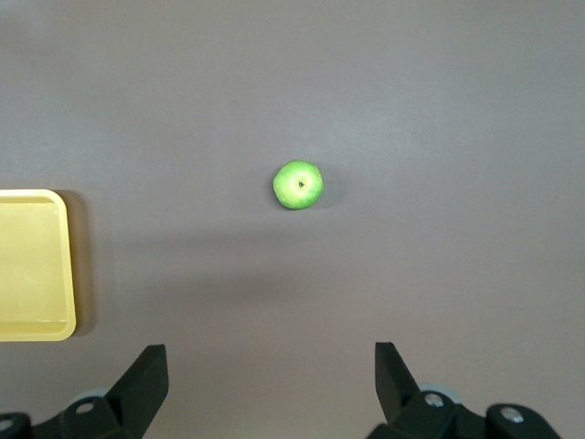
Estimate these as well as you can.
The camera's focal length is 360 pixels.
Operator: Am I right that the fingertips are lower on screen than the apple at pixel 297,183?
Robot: Yes.
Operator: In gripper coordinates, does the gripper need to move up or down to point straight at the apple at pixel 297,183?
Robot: It's up.
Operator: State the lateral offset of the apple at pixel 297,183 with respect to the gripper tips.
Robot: My estimate is 1.8 cm to the right.
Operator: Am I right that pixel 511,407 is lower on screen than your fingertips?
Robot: Yes.
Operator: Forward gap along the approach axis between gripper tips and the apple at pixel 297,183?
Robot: Something like 37.9 cm.
